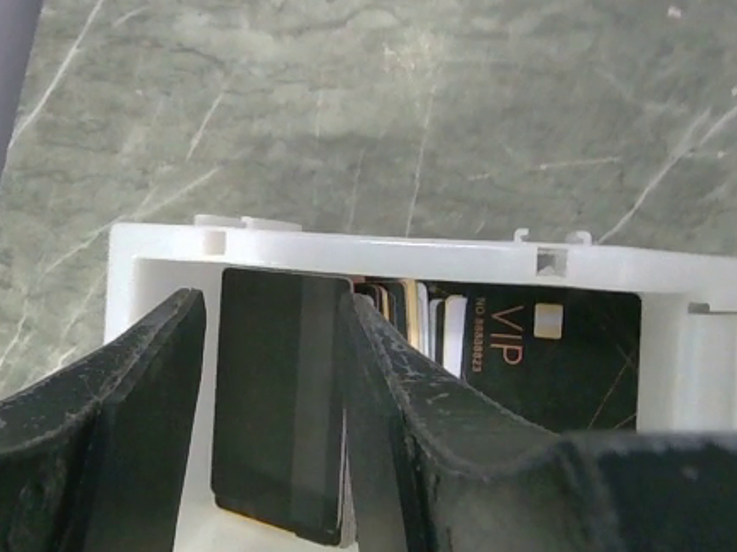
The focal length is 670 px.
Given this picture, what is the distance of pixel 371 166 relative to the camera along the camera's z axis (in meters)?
0.256

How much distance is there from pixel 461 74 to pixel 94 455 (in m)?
0.210

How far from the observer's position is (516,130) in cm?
24.5

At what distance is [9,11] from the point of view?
0.293 m

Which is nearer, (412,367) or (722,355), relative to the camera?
(412,367)

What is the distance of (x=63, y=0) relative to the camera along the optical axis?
28.5 centimetres

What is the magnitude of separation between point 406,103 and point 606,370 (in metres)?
0.117

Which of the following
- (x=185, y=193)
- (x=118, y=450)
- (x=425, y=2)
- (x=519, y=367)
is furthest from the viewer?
(x=185, y=193)

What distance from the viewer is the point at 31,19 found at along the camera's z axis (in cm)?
29.3

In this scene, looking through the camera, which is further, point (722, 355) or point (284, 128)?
point (284, 128)

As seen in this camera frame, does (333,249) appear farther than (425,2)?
No

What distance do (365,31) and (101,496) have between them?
21.9cm

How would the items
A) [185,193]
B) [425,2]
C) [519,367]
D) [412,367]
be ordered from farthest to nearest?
[185,193] > [425,2] > [519,367] > [412,367]

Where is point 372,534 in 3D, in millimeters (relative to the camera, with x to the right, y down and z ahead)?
(0, 34, 92)

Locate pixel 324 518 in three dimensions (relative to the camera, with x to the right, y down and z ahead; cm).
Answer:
(-1.6, 8.4, 23.8)

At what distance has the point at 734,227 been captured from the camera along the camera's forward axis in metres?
0.231

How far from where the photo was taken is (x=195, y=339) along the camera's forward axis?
13.9cm

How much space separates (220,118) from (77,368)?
19.1 centimetres

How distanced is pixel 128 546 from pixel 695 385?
0.527ft

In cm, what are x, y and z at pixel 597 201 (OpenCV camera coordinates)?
(7.9, -2.6, 24.0)

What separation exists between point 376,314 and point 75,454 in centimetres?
7.1

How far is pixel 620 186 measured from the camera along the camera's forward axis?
0.780ft

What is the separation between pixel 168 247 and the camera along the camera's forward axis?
18.7 centimetres
